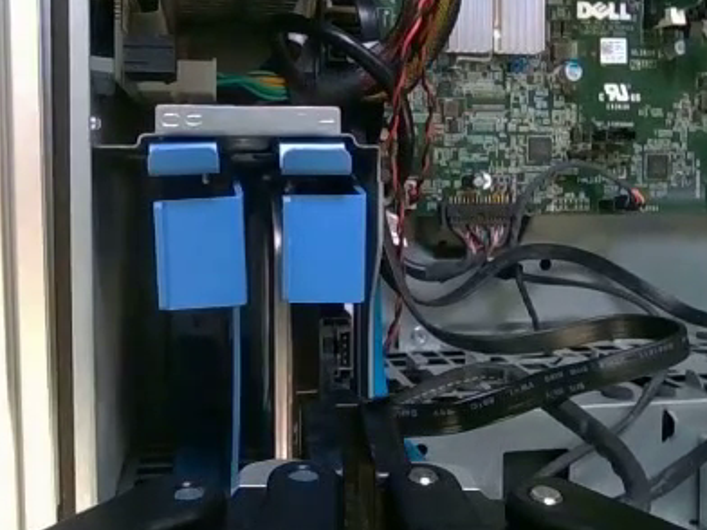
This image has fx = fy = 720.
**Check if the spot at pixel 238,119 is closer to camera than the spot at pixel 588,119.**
yes

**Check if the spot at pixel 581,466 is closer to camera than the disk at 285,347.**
no

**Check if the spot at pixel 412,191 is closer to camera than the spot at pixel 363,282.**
no

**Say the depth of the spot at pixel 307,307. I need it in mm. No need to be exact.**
179

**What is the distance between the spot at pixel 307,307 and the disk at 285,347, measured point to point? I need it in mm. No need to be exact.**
11

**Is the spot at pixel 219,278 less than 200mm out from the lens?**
yes

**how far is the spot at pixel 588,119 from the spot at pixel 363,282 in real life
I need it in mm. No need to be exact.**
200

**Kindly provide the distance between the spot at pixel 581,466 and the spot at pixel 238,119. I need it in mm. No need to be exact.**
172

